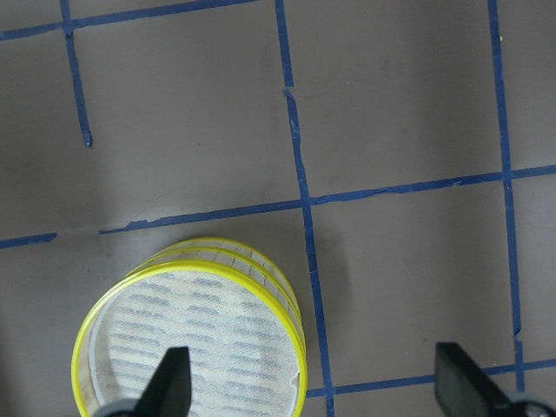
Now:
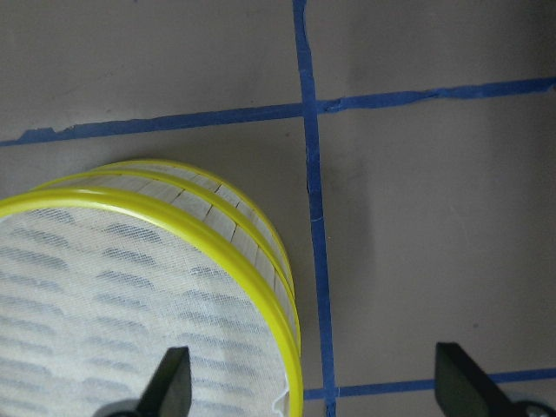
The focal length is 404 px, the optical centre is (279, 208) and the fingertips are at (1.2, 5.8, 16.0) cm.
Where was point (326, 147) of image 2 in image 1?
[317, 225]
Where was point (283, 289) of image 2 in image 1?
[294, 315]
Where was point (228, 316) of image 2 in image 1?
[262, 330]
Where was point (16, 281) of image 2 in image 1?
[139, 314]
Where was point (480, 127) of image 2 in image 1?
[413, 209]
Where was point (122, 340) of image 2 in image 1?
[200, 347]
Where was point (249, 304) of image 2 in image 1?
[275, 323]
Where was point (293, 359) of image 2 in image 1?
[302, 354]
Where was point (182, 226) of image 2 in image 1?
[238, 278]
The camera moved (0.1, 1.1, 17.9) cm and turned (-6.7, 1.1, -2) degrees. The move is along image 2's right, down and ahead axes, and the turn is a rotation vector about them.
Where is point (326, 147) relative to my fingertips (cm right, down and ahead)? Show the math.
In image 1: (317, 225)
Lens distortion: small
With the camera's turn undone = (317, 225) rotated by (6.7, -1.1, 2) degrees = (309, 179)
Shift in y = 179 - 147 = 32 px
Pixels from centre = 179 - 208 = -29 px
Depth = (focal length * move down - pixels from centre * move ahead) / shift = (404 * 1.1 - (-29) * 17.9) / 32 = (444.4 - (-519.1)) / 32 = 963.5 / 32 = 30.1 cm
Right of the camera = (x - centre x) * depth / focal length = (326 - 279) * 30.1 / 404 = 3.5 cm
Down from the camera = (y - centre y) * depth / focal length = (147 - 208) * 30.1 / 404 = -4.5 cm
Offset = (right, down, depth) - fingertips = (3.5, -4.5, 30.1) - (1.2, 5.8, 16.0) = (2.3, -10.3, 14.1) cm
Would closing now pinch that exact spot? no
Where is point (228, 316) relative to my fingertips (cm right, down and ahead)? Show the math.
In image 1: (262, 330)
Lens distortion: small
With the camera's turn undone = (262, 330) rotated by (6.7, -1.1, 2) degrees = (251, 279)
Shift in y = 279 - 316 = -37 px
Pixels from centre = 279 - 208 = 71 px
Depth = (focal length * move down - pixels from centre * move ahead) / shift = (404 * 1.1 - 71 * 17.9) / (-37) = (444.4 - 1270.9) / (-37) = -826.5 / (-37) = 22.3 cm
Right of the camera = (x - centre x) * depth / focal length = (228 - 279) * 22.3 / 404 = -2.8 cm
Down from the camera = (y - centre y) * depth / focal length = (316 - 208) * 22.3 / 404 = 6.0 cm
Offset = (right, down, depth) - fingertips = (-2.8, 6.0, 22.3) - (1.2, 5.8, 16.0) = (-4.0, 0.2, 6.3) cm
Would closing now pinch that exact spot? no
